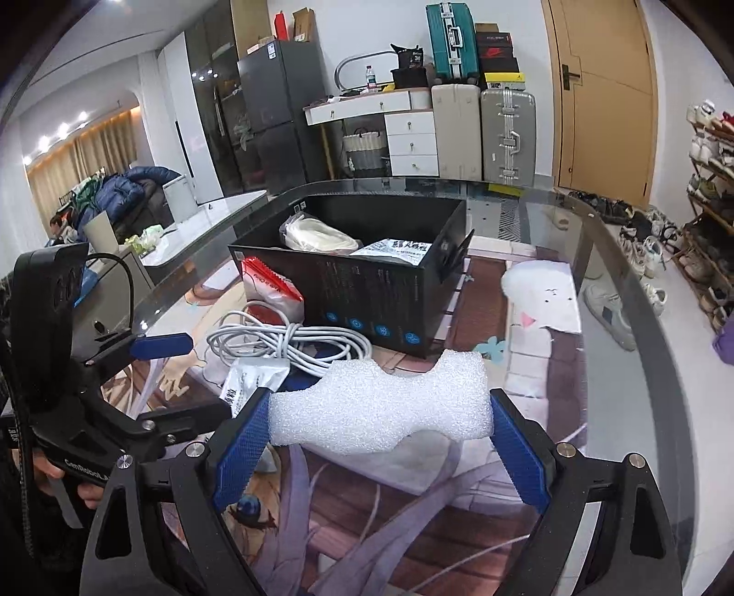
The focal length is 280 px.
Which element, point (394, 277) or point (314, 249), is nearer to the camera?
point (394, 277)

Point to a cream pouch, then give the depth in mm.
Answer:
[316,236], 238 mm

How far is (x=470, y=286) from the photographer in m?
0.246

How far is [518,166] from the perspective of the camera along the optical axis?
4.642 feet

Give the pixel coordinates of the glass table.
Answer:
[620, 367]

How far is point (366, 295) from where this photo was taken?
6.95 inches

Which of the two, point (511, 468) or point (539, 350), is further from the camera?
point (539, 350)

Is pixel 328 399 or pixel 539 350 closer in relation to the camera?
pixel 328 399

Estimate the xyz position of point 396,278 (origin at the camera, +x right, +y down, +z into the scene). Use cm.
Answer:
(0.9, -2.2, 15.7)

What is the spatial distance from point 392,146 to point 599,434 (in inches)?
79.48

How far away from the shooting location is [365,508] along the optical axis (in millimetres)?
122

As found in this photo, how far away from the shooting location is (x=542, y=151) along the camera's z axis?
1628 millimetres

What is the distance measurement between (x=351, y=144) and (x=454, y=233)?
2.081 m

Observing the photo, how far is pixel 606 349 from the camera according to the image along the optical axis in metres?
0.171

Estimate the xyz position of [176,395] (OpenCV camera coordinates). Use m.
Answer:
(-0.175, 0.067, 0.188)

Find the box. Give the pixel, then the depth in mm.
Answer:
[389, 284], 162 mm

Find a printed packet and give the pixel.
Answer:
[394, 250]

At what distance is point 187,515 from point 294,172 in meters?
2.483

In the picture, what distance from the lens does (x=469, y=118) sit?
1354 millimetres

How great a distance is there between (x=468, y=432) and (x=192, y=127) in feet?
11.642

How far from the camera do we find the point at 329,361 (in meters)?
0.189
